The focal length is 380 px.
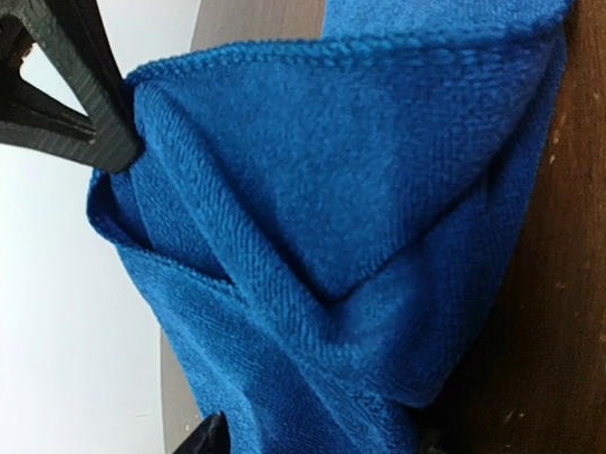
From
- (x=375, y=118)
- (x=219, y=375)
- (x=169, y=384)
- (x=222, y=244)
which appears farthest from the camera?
(x=169, y=384)

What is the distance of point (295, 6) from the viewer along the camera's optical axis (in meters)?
0.182

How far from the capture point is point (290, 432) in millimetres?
91

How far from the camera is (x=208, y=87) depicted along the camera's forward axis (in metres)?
0.091

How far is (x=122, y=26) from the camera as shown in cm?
42.8

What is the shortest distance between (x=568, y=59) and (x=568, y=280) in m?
0.048

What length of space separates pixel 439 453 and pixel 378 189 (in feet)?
0.191

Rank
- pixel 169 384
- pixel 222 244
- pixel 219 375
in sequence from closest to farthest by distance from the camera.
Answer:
pixel 222 244
pixel 219 375
pixel 169 384

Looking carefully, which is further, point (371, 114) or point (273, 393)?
point (273, 393)

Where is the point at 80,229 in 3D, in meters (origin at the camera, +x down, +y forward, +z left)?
(0.001, 0.435, 0.291)

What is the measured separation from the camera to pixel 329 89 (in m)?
0.066

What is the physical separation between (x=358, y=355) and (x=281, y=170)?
42 mm

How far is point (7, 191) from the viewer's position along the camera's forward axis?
14.96 inches

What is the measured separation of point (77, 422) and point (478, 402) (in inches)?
22.77

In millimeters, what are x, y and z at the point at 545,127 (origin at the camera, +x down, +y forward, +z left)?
(-21, 63, -49)

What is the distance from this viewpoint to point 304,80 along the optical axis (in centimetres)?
7.0

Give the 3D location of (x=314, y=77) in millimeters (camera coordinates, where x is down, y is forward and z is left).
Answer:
(-28, 67, -2)

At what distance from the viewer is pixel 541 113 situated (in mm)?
63

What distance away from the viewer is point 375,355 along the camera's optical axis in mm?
65

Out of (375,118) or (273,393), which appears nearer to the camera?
(375,118)

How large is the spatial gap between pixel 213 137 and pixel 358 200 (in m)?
0.044

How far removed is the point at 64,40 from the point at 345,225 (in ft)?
0.297

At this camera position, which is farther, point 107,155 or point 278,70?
point 107,155
